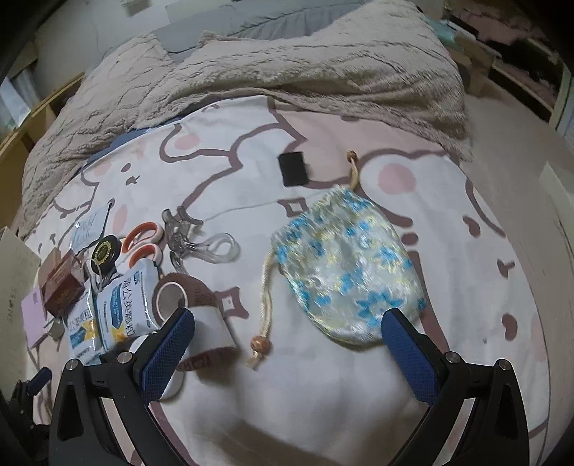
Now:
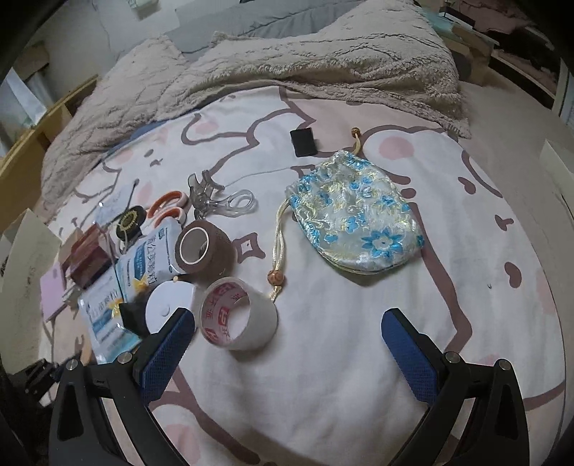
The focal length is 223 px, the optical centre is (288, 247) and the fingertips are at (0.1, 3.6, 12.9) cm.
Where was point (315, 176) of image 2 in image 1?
[306, 221]
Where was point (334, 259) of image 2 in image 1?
[325, 328]
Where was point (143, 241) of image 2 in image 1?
[118, 282]
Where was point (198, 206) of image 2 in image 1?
[174, 247]
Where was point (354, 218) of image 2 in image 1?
[350, 274]
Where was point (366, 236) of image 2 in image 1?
[362, 299]
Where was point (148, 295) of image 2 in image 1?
[128, 344]
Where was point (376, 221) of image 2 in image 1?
[374, 280]
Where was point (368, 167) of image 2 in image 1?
[367, 209]
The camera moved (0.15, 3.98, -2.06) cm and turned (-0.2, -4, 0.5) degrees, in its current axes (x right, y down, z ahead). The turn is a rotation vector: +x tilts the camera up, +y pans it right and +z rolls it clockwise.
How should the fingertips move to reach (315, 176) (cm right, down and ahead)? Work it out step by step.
Match in image 1: (306, 221)
Lens distortion: small
With the camera's turn undone = (306, 221) rotated by (0.2, 4, -0.5) degrees = (322, 220)
Disparity in y = 220 - 176 = 44 px
Pixels from centre = 220 - 247 = -27 px
Depth = (focal length * move down - pixels from centre * move ahead) / disparity = (223 * 3.98 - (-27) * (-2.06)) / 44 = (887.54 - 55.62) / 44 = 831.92 / 44 = 18.9 cm
Right of the camera ≈ 2.3 cm
Down from the camera ≈ -6.2 cm
From the fingertips = (right, down, depth) - fingertips = (2.3, -6.2, 18.9) - (0.1, 3.6, 12.9) = (2.2, -9.8, 6.0) cm
Between the fingers? no
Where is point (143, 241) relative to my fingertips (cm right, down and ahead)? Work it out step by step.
Match in image 1: (118, 282)
Lens distortion: too large to triangulate
Depth by eye ≈ 19.4 cm
Right of the camera ≈ -15.0 cm
Down from the camera ≈ -0.6 cm
From the fingertips = (right, down, depth) - fingertips = (-15.0, -0.6, 19.4) - (0.1, 3.6, 12.9) = (-15.1, -4.2, 6.5) cm
Between the fingers? no
